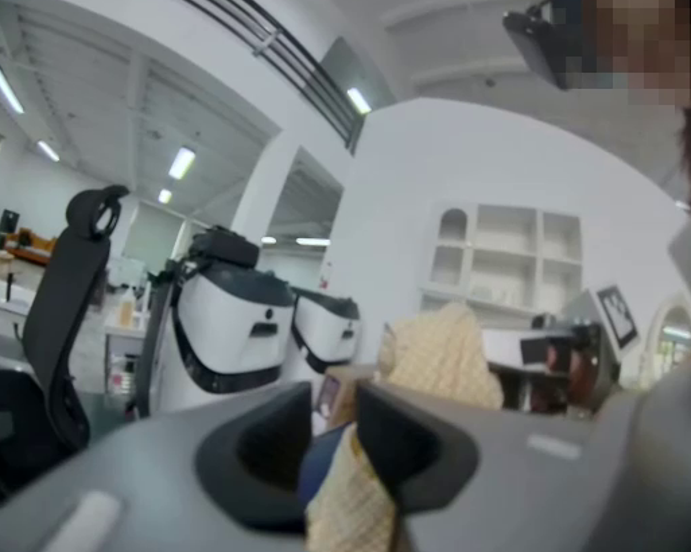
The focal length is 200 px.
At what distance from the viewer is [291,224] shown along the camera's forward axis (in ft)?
15.34

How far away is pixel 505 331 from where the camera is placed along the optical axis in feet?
0.39

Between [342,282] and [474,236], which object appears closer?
[474,236]

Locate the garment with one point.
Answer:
(354, 529)

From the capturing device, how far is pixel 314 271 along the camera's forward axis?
4875mm

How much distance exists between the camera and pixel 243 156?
233.8 cm

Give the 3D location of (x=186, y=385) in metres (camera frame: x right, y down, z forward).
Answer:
(-0.583, 0.407, 0.563)

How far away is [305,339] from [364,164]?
2.04m

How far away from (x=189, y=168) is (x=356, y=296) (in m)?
3.58

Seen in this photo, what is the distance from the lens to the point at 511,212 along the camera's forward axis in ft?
3.69

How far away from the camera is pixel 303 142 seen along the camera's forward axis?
67.92 inches

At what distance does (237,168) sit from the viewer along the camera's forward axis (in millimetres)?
2640

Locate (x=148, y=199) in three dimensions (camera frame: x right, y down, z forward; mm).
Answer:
(-5156, -2085, 3813)

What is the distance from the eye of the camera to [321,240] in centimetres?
457.0

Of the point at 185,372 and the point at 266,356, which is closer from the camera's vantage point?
the point at 185,372

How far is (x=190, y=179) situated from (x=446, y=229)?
4.38m

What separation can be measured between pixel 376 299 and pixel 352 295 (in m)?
0.24

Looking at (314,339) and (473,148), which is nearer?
(314,339)
